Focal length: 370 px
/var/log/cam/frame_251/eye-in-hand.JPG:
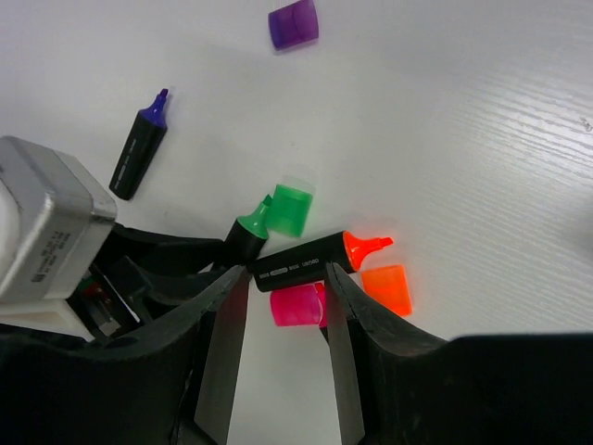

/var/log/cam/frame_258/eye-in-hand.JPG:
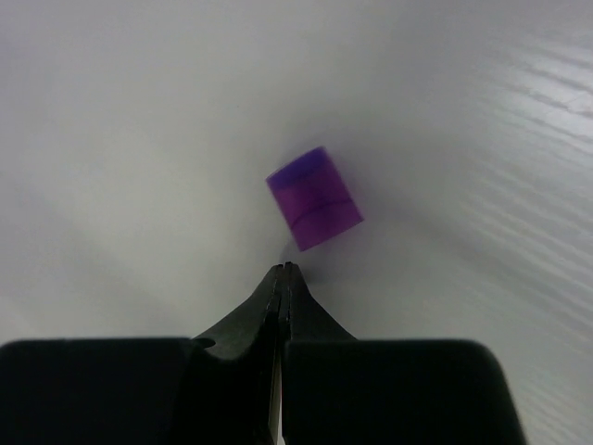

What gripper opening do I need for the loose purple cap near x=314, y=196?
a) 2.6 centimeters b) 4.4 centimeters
a) 2.6 centimeters
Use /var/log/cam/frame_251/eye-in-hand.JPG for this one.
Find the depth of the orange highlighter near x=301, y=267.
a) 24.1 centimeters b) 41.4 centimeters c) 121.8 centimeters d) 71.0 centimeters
a) 24.1 centimeters
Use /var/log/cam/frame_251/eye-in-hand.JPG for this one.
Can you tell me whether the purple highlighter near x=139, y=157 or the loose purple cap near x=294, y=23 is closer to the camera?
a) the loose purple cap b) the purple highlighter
a) the loose purple cap
